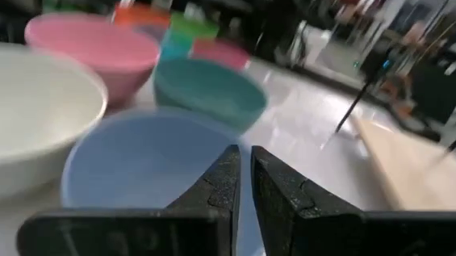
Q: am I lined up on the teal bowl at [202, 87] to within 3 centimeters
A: no
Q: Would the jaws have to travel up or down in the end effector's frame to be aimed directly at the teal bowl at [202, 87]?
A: Shift down.
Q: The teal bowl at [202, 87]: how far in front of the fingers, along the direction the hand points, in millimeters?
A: 284 millimeters ahead.
